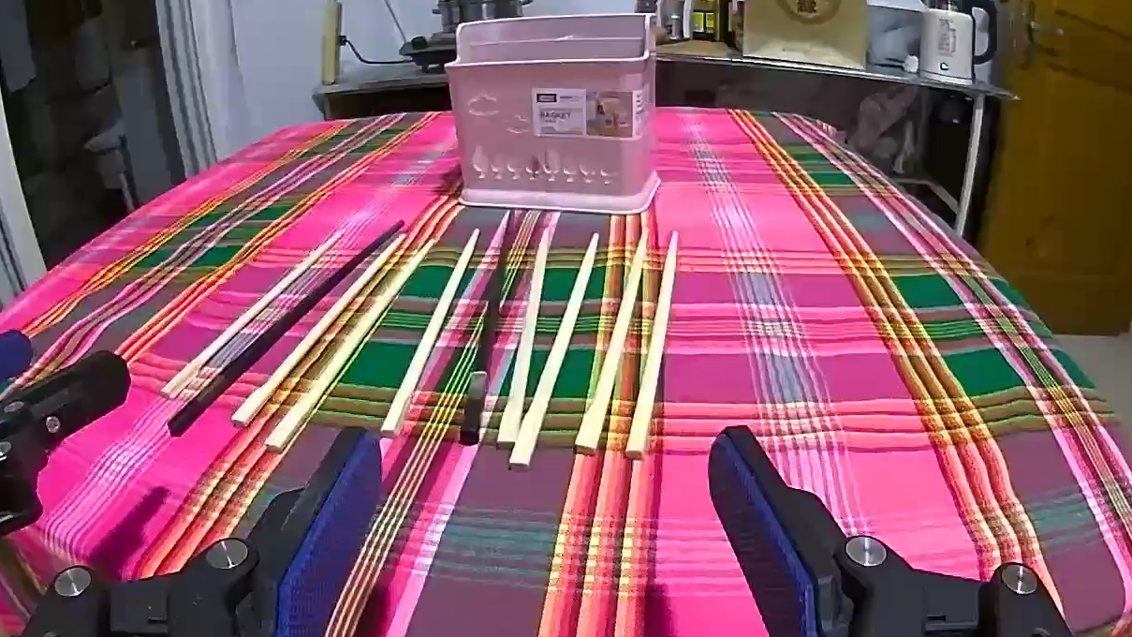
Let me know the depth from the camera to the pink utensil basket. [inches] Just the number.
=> 15.0
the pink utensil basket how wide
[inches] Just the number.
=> 5.6
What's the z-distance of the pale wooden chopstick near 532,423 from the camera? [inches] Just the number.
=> 8.5
